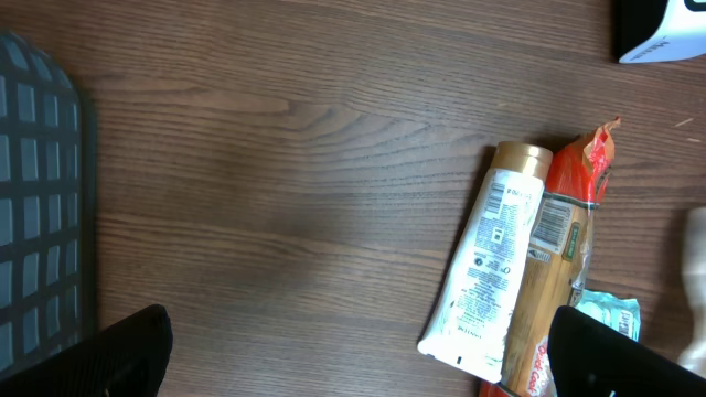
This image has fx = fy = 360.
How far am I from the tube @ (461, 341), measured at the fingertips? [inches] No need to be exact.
11
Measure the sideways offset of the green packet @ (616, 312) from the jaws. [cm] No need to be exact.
25 to the right
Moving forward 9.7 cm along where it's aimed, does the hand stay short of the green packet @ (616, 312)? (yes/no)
yes
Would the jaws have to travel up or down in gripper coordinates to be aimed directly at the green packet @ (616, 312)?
down
